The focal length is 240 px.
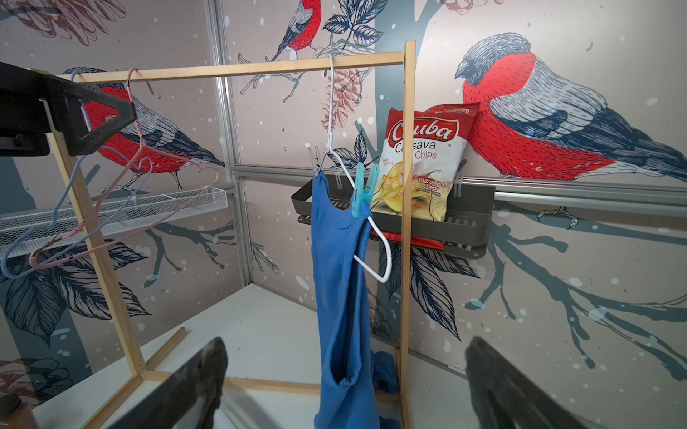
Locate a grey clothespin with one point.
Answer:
[315, 159]

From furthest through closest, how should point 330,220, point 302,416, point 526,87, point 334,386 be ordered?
point 302,416
point 526,87
point 330,220
point 334,386

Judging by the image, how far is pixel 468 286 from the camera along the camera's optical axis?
57.0 centimetres

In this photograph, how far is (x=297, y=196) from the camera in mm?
570

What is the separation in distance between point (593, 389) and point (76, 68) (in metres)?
1.264

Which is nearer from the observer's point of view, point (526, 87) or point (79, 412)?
point (526, 87)

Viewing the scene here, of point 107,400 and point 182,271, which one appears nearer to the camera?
point 107,400

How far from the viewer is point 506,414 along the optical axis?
0.073 metres

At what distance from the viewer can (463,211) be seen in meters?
0.473

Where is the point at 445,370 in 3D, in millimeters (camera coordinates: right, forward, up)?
(238, 568, -349)

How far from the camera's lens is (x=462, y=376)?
55.4 cm

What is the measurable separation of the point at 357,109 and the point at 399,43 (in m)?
0.159

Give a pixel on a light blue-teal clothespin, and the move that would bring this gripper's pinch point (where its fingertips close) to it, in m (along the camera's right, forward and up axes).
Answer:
[363, 190], offset (0.019, 0.156, 0.072)

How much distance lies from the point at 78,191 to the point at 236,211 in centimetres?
47.2

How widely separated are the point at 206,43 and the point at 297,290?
0.809 meters

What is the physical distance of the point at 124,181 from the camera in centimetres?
63.3

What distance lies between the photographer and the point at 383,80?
560mm

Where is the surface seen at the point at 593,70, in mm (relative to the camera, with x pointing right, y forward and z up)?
(385, 372, 204)

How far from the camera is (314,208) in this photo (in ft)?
1.528
